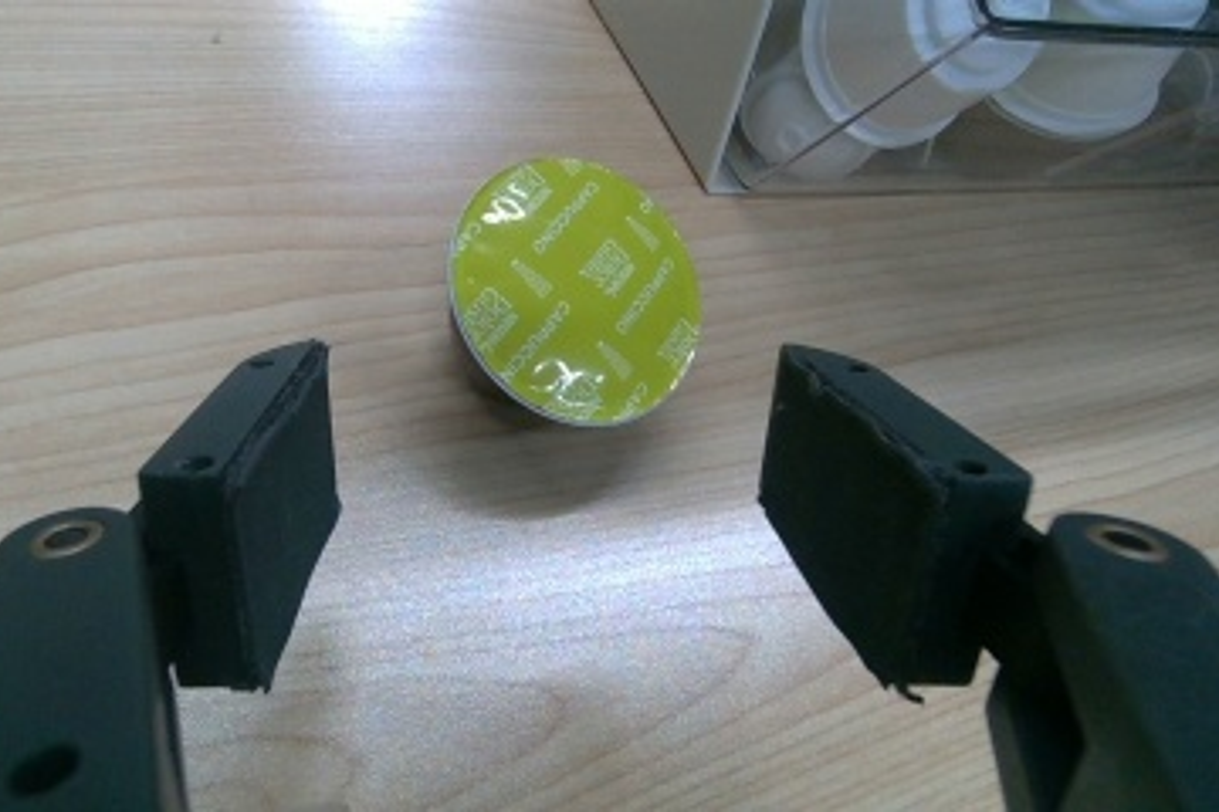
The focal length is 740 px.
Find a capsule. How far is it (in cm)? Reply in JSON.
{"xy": [573, 292], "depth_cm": 13.8}
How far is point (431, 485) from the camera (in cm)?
14.9
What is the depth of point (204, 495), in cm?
7.0
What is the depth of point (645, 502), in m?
0.155
